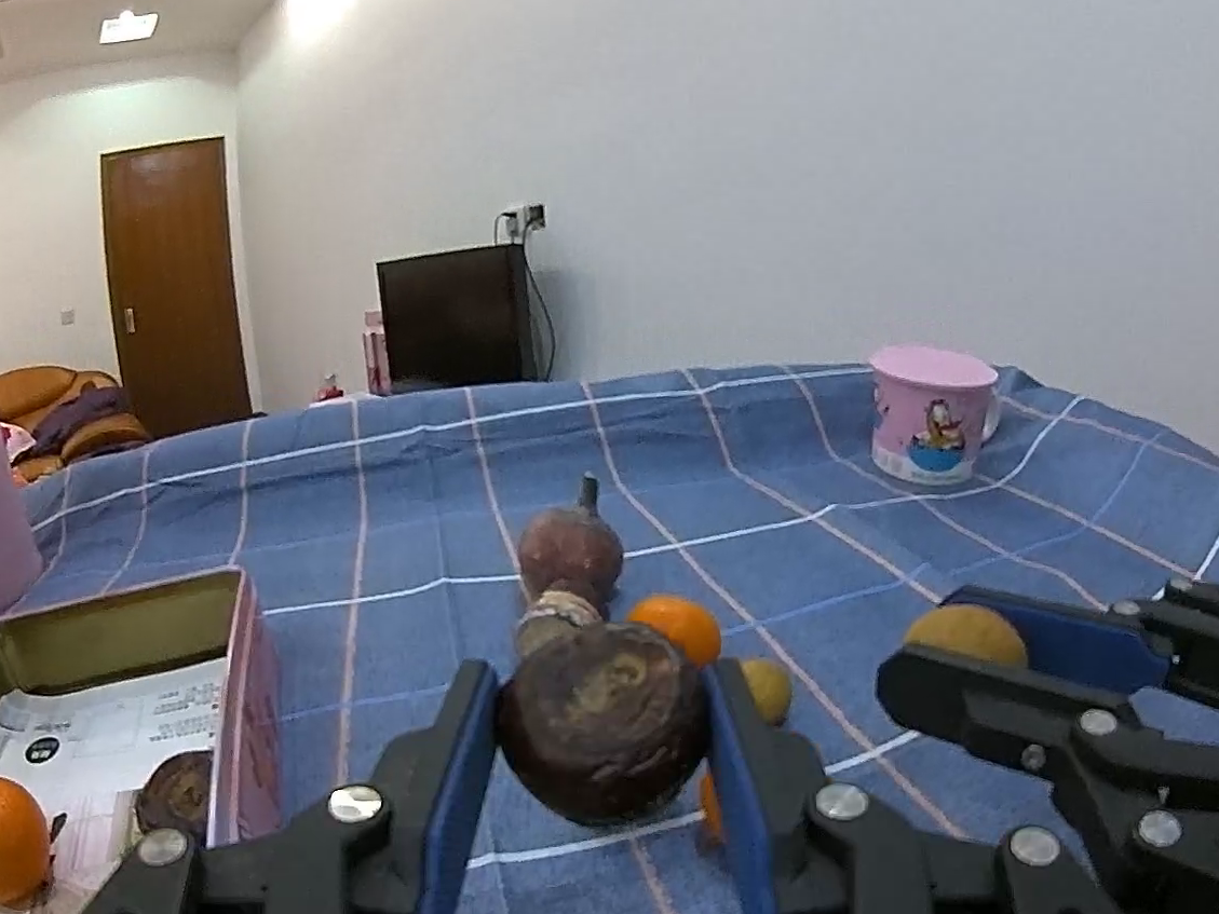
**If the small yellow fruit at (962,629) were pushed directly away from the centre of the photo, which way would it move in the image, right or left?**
right

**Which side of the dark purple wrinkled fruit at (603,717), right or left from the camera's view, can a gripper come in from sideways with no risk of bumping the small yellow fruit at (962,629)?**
left

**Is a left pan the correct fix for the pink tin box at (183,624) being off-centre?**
yes

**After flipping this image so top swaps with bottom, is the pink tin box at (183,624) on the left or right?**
left

